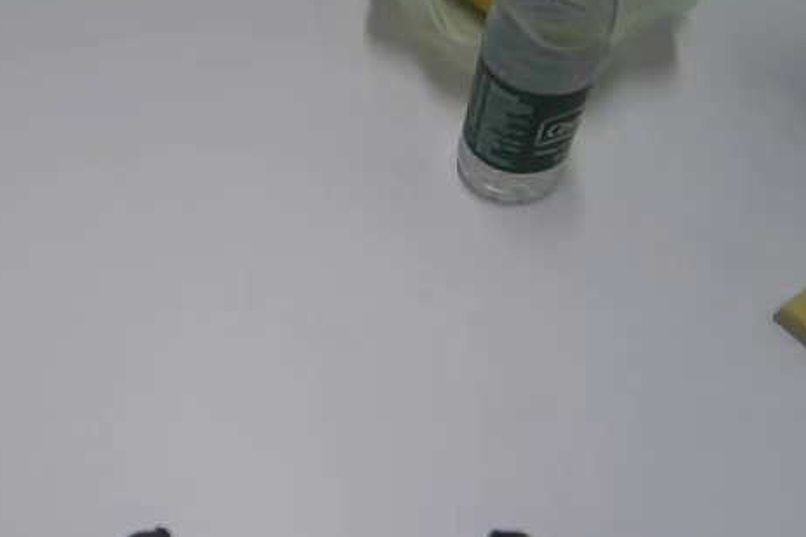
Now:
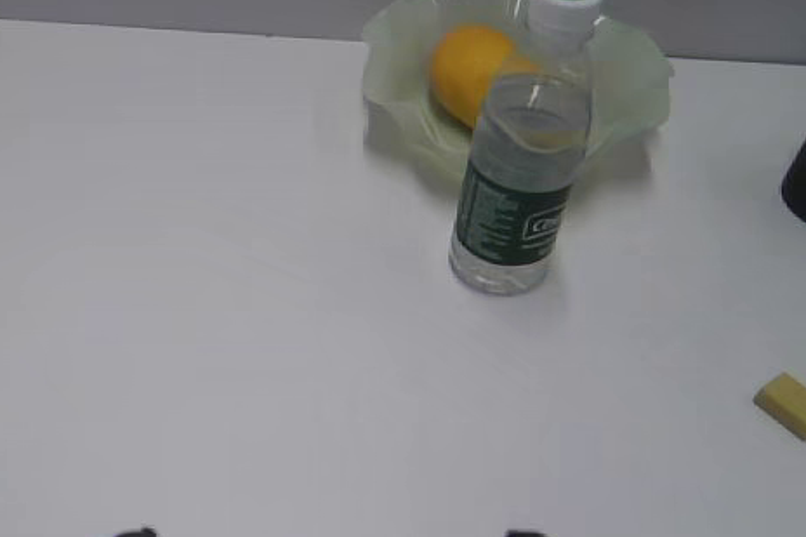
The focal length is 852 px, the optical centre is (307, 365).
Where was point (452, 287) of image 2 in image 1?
[460, 195]
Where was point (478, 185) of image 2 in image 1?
[489, 85]
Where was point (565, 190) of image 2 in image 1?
[583, 91]
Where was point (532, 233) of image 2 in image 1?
[546, 139]
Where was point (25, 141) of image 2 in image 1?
out of view
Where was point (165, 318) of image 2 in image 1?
[155, 234]
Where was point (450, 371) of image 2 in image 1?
[455, 289]
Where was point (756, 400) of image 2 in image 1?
[776, 318]
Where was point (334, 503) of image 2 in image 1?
[333, 433]
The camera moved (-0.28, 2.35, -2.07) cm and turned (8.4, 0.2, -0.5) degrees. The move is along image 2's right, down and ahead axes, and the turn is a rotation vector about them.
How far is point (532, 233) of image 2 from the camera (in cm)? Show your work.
Match in image 1: (546, 139)
Lens distortion: small
Corrected for the turn = (546, 139) rotated by (-8.4, -0.2, 0.5) degrees = (538, 271)
Shift in y = 271 - 233 = 38 px
Pixels from centre = 271 - 365 = -94 px
Depth = (focal length * move down - pixels from centre * move ahead) / shift = (852 * 2.35 - (-94) * (-2.07)) / 38 = (2002.2 - 194.58) / 38 = 1807.62 / 38 = 47.6 cm
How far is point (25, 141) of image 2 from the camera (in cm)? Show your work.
Match in image 1: out of view, so can't triangulate
Depth ~ 58.9 cm
